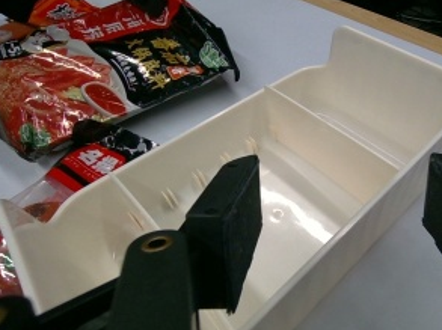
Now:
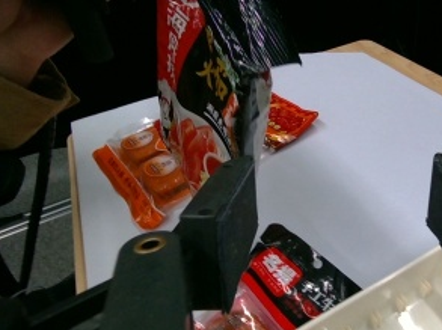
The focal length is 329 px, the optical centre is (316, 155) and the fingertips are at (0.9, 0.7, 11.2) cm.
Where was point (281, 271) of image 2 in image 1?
[101, 162]
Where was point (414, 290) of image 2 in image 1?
[240, 148]
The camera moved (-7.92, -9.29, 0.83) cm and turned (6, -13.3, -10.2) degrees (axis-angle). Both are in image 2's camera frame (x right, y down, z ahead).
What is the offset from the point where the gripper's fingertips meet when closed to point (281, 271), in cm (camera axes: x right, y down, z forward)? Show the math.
In image 1: (101, 162)
Lens distortion: small
Without the rotation = (101, 162) rotated by (-6, 13.3, 10.2) degrees = (196, 166)
Shift in y = 166 - 271 = -105 px
Pixels from centre = 166 - 155 = 11 px
Depth = (focal length * move down - pixels from centre * move ahead) / shift = (329 * (-9.29) - 11 * 0.83) / (-105) = (-3056.41 - 9.13) / (-105) = -3065.54 / (-105) = 29.2 cm
Right of the camera = (x - centre x) * depth / focal length = (281 - 316) * 29.2 / 329 = -3.1 cm
Down from the camera = (y - centre y) * depth / focal length = (271 - 155) * 29.2 / 329 = 10.3 cm
Offset = (right, down, depth) - fingertips = (-3.1, 10.3, 29.2) - (0.9, 0.7, 11.2) = (-4.0, 9.6, 18.0) cm
If I closed now, would that point be between the fingertips? no
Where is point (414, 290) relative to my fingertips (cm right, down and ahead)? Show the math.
In image 1: (240, 148)
Lens distortion: small
Without the rotation = (240, 148) rotated by (-6, 13.3, 10.2) degrees = (317, 176)
Shift in y = 176 - 290 = -114 px
Pixels from centre = 176 - 155 = 21 px
Depth = (focal length * move down - pixels from centre * move ahead) / shift = (329 * (-9.29) - 21 * 0.83) / (-114) = (-3056.41 - 17.43) / (-114) = -3073.84 / (-114) = 27.0 cm
Right of the camera = (x - centre x) * depth / focal length = (414 - 316) * 27.0 / 329 = 8.0 cm
Down from the camera = (y - centre y) * depth / focal length = (290 - 155) * 27.0 / 329 = 11.1 cm
Offset = (right, down, depth) - fingertips = (8.0, 11.1, 27.0) - (0.9, 0.7, 11.2) = (7.1, 10.4, 15.8) cm
If I closed now, would that point be between the fingertips? no
